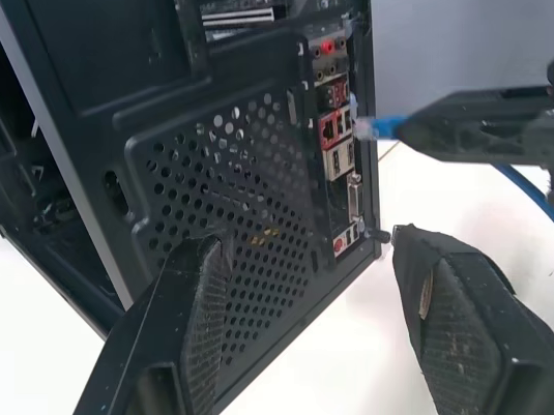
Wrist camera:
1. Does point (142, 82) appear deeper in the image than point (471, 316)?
yes
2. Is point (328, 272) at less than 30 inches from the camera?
yes
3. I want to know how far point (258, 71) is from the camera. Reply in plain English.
Seen from the camera, point (258, 71) lies at a depth of 7.6 inches.
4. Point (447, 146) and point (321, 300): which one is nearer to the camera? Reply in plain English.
For point (447, 146) versus point (321, 300), closer to the camera is point (447, 146).
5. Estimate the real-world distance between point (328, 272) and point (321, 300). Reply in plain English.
In the real scene, point (328, 272) and point (321, 300) are separated by 0.8 inches, point to point.
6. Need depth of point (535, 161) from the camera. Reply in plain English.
The z-distance from the camera to point (535, 161) is 5.6 inches.
